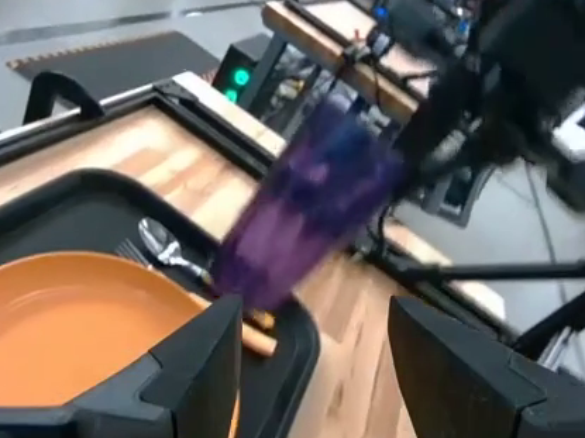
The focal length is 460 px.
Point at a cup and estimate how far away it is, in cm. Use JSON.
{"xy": [310, 211], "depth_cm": 31.2}
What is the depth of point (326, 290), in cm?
64.7
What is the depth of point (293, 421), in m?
0.449
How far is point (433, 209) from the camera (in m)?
2.072
